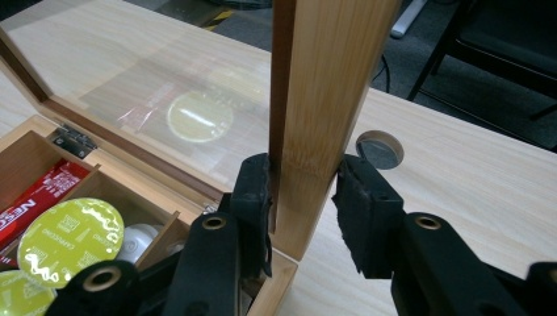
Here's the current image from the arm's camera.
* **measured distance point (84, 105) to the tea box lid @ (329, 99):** 0.347 metres
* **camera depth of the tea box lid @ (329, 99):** 0.073 metres
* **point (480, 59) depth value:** 0.788 metres
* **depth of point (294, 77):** 0.072 metres
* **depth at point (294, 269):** 0.160 metres
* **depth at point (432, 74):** 1.312 metres
